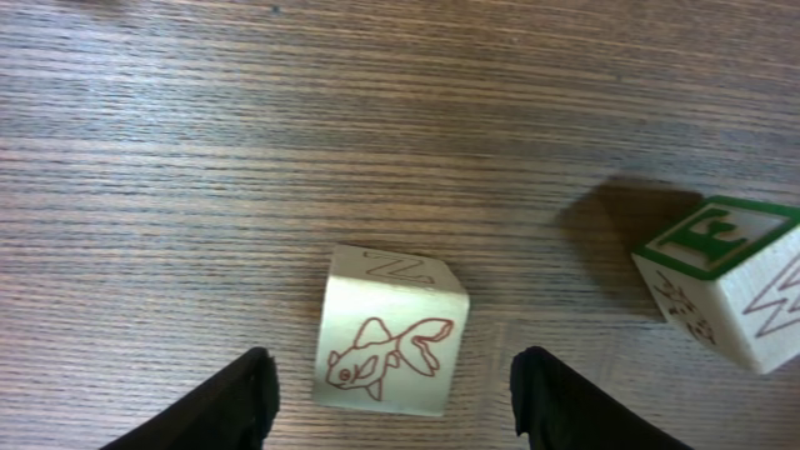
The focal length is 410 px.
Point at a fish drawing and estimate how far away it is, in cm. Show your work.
Location: (379, 350)
Edges: (328, 359), (436, 359)
Size in the image = 436 − 328 = 108 px
Real size ≈ 2.3 cm
Distance = focal length × real size ÷ size in the image = 410 × 2.3 ÷ 108 = 8.7 cm
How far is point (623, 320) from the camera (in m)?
0.125
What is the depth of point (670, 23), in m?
0.109
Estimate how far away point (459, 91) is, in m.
0.107
